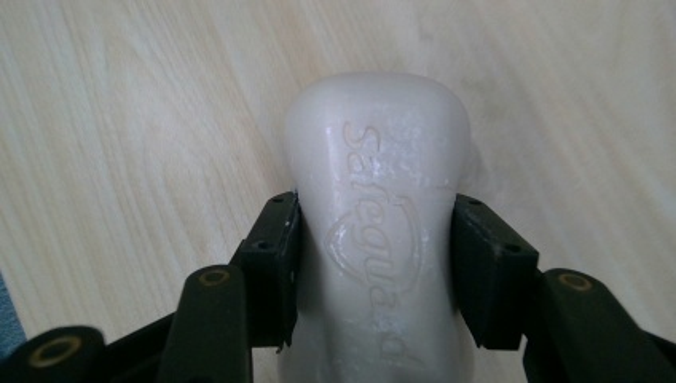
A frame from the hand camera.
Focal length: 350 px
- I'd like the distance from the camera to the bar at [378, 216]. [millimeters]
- 73 mm.
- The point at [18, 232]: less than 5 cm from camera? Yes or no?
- No.
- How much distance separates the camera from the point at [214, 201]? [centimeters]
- 13 cm.
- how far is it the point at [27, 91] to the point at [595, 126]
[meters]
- 0.21 m.
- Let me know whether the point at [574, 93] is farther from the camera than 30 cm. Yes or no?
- No.
